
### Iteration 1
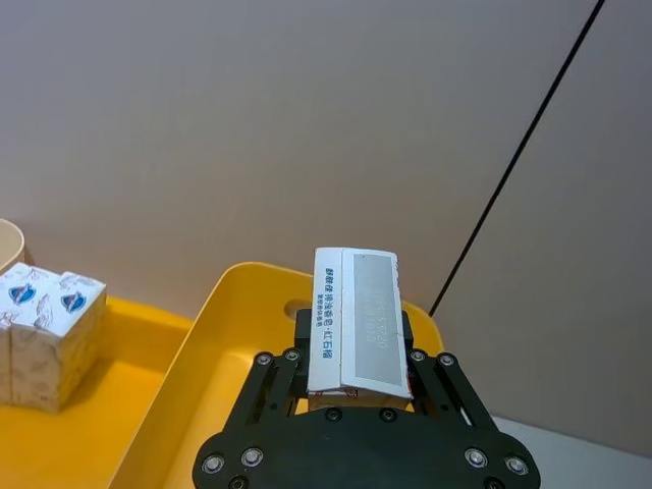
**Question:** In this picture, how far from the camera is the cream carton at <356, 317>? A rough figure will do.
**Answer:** 0.15 m.

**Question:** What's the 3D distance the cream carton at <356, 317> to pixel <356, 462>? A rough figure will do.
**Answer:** 0.05 m.

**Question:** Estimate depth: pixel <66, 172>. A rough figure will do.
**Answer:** 0.35 m.

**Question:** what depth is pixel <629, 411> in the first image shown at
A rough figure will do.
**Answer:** 0.43 m.


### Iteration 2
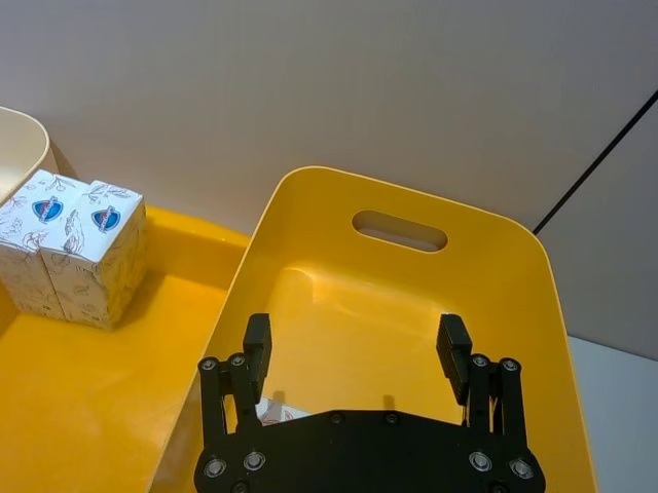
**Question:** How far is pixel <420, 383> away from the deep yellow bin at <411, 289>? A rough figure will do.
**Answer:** 0.09 m.

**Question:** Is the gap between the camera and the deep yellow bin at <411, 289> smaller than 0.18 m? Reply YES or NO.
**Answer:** NO.

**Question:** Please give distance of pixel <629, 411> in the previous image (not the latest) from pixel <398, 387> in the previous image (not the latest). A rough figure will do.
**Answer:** 0.44 m.

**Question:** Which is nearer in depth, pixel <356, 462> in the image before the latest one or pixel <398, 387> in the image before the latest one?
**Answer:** Pixel <356, 462> in the image before the latest one.


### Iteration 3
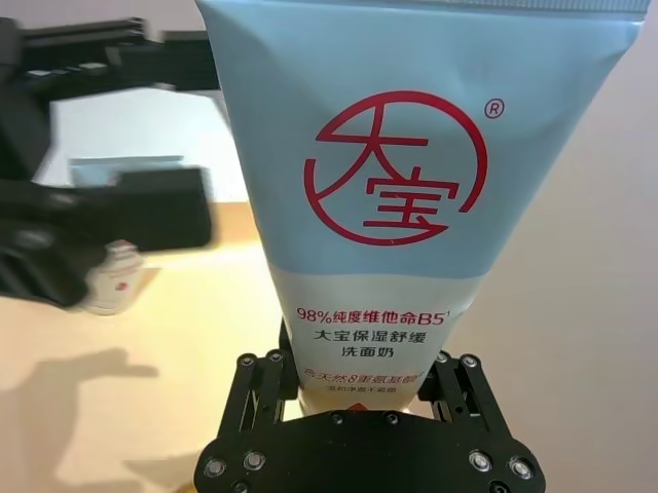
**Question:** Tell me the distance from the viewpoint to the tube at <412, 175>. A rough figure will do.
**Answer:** 0.09 m.

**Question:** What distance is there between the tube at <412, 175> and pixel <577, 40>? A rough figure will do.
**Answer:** 0.04 m.

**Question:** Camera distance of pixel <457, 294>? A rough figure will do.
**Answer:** 0.11 m.

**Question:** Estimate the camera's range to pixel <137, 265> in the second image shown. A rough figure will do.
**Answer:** 0.31 m.

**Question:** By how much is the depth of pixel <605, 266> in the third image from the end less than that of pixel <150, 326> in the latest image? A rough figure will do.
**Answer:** 0.06 m.

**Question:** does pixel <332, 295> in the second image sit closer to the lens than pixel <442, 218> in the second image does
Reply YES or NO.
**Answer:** NO.

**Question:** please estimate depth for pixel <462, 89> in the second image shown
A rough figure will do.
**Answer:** 0.24 m.

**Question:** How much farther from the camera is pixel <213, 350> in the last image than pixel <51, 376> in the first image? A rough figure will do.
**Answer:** 0.11 m.

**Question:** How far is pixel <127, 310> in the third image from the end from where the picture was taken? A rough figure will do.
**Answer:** 0.35 m.

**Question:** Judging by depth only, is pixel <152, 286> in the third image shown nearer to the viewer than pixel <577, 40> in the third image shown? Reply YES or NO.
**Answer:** NO.

